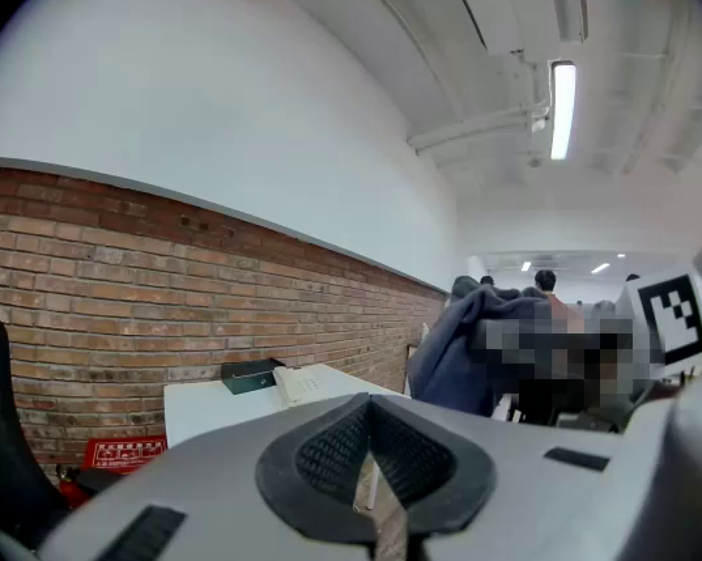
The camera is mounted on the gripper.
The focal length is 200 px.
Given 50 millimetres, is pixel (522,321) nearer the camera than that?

Nope

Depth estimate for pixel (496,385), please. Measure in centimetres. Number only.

13.1

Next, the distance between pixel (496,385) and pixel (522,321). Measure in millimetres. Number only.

62

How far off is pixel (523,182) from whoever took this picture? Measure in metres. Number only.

2.339

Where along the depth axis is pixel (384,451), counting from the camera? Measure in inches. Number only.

3.2

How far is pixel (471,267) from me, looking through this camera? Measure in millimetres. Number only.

3090

